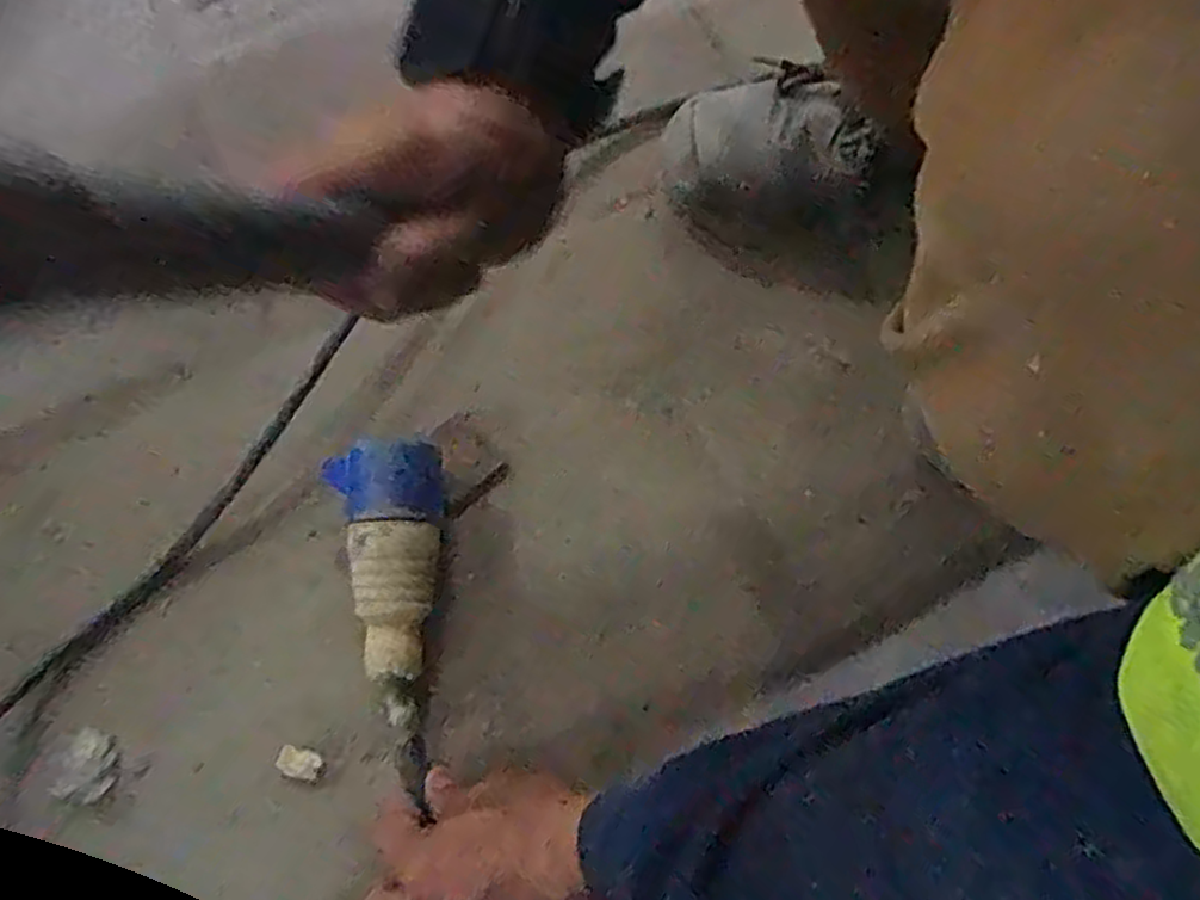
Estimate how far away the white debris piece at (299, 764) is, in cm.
44.1
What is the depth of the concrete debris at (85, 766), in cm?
44.3
